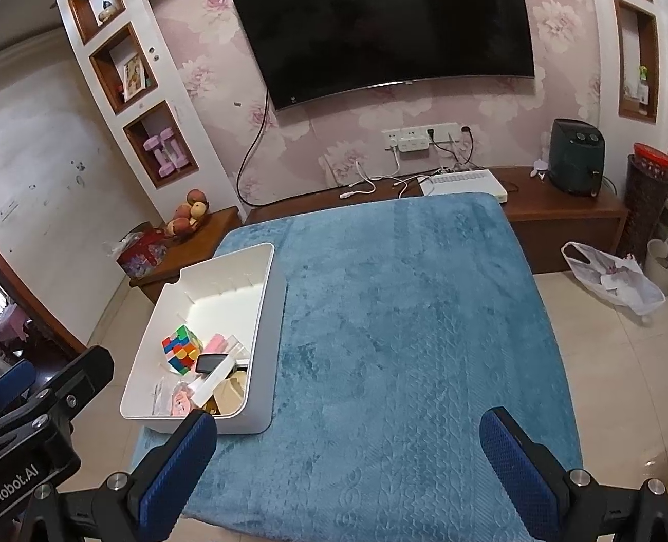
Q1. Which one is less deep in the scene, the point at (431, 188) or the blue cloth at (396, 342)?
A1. the blue cloth at (396, 342)

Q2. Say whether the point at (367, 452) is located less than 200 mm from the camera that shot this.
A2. no

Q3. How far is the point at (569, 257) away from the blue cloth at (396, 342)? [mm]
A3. approximately 1169 mm

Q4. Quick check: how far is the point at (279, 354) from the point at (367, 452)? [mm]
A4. approximately 209 mm

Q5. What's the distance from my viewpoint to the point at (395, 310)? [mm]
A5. approximately 470 mm

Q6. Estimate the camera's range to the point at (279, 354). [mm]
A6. approximately 470 mm

